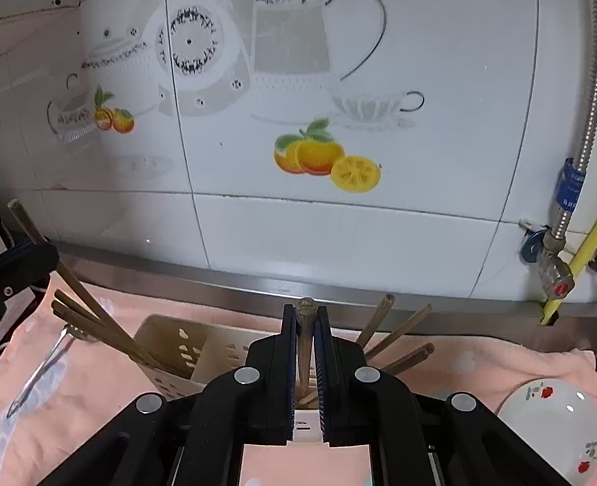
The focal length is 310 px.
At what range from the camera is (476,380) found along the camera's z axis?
1.146 feet

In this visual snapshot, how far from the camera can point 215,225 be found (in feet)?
1.17

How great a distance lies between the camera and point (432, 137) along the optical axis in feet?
0.80

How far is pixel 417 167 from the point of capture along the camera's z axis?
0.27 m

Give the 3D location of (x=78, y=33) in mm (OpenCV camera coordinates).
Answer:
(-253, -237, 233)

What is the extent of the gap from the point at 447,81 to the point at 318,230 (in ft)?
0.64

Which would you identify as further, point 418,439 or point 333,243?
point 333,243

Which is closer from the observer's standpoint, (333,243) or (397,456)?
(397,456)

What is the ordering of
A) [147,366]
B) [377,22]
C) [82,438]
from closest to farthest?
[377,22], [147,366], [82,438]

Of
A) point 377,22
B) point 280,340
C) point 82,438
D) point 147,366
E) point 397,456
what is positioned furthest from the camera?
point 82,438

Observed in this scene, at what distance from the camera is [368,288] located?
364 mm

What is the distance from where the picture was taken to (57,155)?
1.127 ft

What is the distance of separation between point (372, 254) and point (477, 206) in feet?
0.41

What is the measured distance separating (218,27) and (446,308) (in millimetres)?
379

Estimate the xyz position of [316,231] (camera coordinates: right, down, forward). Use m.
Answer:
(0.019, -0.012, 0.331)

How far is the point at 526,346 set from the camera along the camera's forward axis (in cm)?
32.7

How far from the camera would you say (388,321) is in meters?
0.36

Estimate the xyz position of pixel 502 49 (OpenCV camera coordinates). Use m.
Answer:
(0.168, -0.158, 0.181)

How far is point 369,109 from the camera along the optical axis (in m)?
0.24

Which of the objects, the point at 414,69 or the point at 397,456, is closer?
the point at 397,456

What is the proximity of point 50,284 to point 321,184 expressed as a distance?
22.65 inches

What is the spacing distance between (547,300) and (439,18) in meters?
0.35

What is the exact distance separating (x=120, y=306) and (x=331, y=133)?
420 millimetres
